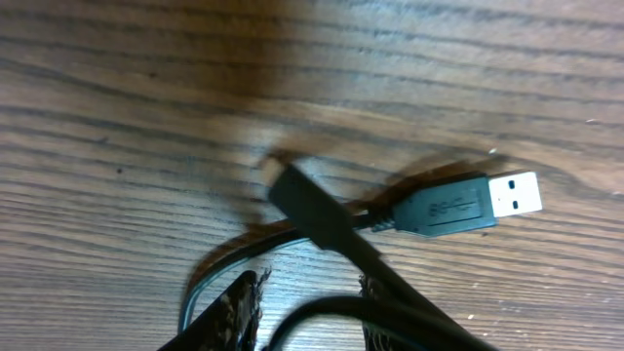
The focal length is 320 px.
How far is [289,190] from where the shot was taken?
3.77 inches

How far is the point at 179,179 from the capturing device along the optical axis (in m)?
0.09

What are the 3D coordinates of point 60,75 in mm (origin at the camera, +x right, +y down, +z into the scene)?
(-59, -24, 73)

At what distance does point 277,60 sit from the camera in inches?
3.00

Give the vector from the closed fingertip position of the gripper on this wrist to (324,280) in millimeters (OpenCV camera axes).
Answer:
(5, 6, 25)

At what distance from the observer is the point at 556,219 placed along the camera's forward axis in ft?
0.37

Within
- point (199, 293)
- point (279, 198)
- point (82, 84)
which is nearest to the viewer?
point (82, 84)

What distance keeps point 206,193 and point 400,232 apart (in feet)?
0.22

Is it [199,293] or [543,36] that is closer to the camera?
[543,36]

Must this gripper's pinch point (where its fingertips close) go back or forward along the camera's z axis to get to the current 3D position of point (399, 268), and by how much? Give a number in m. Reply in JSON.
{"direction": "forward", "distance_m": 0.025}

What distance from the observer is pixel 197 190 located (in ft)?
0.31

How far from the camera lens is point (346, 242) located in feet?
0.34

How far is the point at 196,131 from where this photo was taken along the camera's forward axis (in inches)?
3.30

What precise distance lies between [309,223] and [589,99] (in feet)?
0.29

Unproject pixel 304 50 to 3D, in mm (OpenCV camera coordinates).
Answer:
(-2, -30, 76)

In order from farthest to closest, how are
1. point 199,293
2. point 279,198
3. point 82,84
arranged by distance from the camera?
1. point 199,293
2. point 279,198
3. point 82,84

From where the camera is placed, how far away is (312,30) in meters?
0.07

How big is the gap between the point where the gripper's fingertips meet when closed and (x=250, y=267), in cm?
2.8

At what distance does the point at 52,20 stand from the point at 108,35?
0.036 feet

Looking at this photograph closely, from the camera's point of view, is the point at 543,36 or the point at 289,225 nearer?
the point at 543,36

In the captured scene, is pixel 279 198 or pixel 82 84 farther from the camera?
pixel 279 198

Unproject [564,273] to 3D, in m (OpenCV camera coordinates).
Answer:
(0.105, 0.041, 0.132)

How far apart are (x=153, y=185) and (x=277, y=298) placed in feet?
0.21

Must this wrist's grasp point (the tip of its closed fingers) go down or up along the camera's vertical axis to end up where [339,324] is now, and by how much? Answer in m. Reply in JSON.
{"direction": "down", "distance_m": 0.030}

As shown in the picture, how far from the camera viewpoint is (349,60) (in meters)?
0.08

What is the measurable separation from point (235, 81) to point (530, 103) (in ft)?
0.27

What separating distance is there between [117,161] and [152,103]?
0.068 ft
